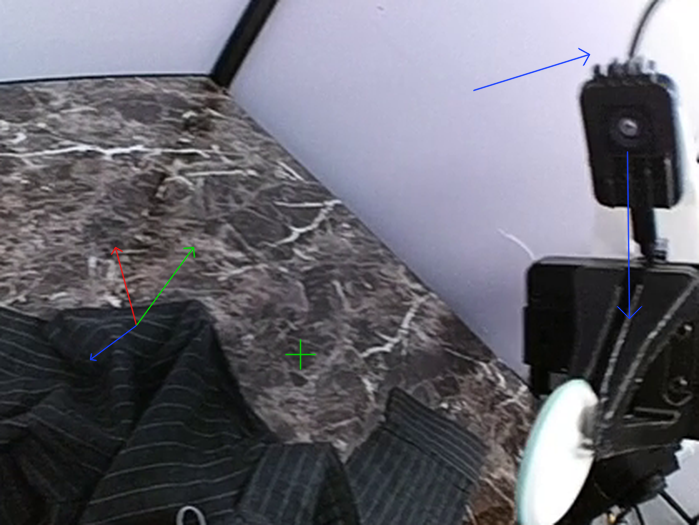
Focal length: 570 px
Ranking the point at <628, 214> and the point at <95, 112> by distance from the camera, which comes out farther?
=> The point at <95, 112> is the farther one.
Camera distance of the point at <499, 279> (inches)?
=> 29.0 inches.
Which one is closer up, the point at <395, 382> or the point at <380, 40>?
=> Closer: the point at <395, 382>
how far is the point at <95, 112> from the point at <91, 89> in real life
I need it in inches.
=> The distance is about 2.0 inches.
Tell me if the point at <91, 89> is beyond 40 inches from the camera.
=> Nope.
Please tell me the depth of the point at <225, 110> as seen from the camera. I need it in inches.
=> The point at <225, 110> sits about 30.5 inches away.
